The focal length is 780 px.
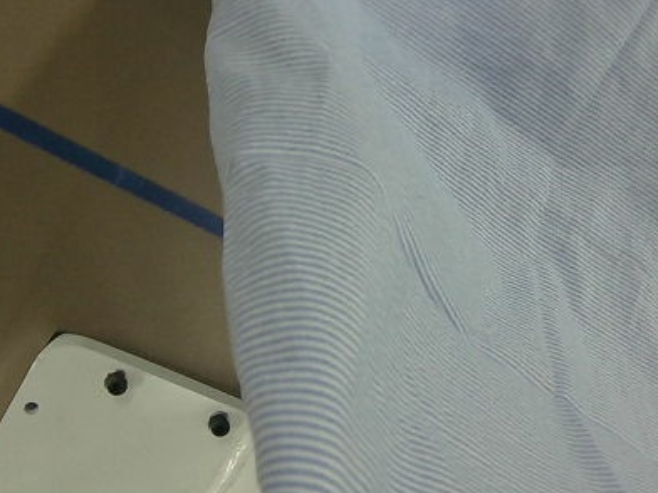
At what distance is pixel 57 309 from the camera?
1.183ft

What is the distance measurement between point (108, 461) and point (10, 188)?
14.0 cm

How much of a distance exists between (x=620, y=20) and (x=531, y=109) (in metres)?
0.06

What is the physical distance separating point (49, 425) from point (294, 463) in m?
0.24

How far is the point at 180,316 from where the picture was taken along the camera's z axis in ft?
1.25

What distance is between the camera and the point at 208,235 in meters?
0.37

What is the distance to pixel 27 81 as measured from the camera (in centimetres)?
32.2

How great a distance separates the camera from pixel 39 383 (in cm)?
35.8

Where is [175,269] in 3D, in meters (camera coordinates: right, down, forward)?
(-0.074, 0.011, 0.372)

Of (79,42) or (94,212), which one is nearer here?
(79,42)

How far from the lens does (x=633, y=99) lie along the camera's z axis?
394mm

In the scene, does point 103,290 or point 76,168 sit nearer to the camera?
point 76,168

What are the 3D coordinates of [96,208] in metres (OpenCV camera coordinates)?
(-0.106, -0.017, 0.349)

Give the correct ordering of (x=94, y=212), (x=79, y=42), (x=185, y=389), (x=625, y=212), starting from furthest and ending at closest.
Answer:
(x=625, y=212)
(x=185, y=389)
(x=94, y=212)
(x=79, y=42)

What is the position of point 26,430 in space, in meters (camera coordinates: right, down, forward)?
(-0.142, 0.087, 0.361)

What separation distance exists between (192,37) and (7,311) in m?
0.15

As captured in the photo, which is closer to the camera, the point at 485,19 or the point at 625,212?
the point at 485,19

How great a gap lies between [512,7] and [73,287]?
9.44 inches

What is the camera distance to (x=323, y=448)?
167mm

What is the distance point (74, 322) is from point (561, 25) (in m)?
0.27

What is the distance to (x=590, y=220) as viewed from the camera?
1.300ft

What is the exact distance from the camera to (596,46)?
1.236 ft

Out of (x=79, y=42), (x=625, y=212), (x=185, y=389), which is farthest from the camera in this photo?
(x=625, y=212)
